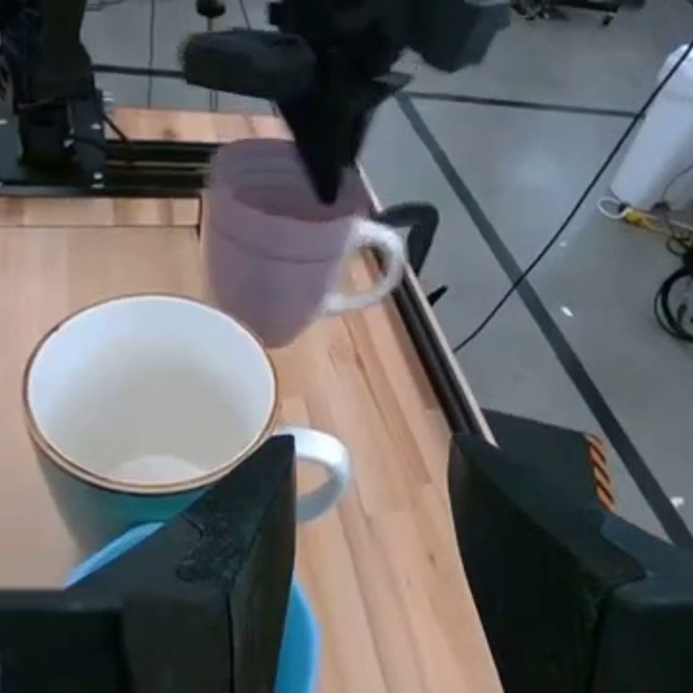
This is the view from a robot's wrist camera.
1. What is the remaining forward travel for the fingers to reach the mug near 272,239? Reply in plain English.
Looking down the gripper's axis, the fingertips are behind the mug near 272,239 by 22.8 cm.
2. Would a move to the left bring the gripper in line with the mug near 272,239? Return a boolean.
true
